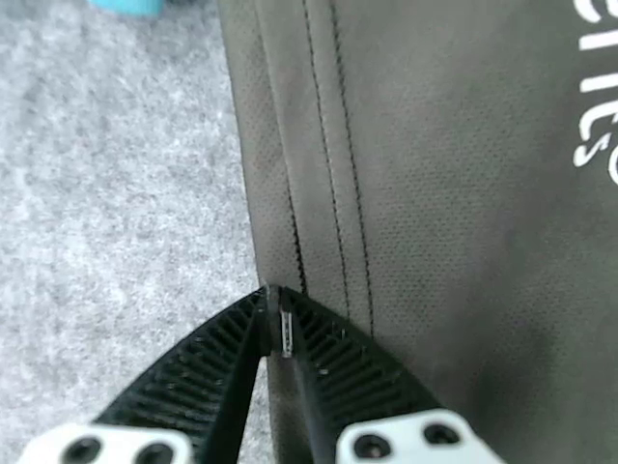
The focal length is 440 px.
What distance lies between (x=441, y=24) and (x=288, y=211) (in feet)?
0.19

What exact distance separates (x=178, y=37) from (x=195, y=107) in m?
0.02

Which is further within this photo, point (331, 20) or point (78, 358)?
point (78, 358)

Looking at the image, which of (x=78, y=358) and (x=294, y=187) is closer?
(x=294, y=187)

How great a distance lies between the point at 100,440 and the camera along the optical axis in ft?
0.24

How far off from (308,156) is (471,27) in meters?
0.05

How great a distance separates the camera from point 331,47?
0.355ft

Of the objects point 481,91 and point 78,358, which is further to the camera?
point 78,358

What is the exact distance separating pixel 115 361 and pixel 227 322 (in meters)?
0.05

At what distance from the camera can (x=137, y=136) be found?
121 mm

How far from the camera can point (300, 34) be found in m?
0.11

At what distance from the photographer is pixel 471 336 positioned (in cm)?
12.0

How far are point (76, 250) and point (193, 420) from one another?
7.2 centimetres

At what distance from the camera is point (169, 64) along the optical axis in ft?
0.39

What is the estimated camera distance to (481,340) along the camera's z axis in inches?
4.74

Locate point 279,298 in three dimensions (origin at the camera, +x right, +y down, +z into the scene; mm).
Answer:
(-5, 20, 119)

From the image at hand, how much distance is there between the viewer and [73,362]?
0.442 ft

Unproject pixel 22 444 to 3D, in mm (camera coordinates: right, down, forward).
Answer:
(-88, 70, 140)

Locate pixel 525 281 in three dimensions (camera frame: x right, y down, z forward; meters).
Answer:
(0.060, 0.015, 0.117)

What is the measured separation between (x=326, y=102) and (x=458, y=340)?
0.07 metres

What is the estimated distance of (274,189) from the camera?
11.5cm
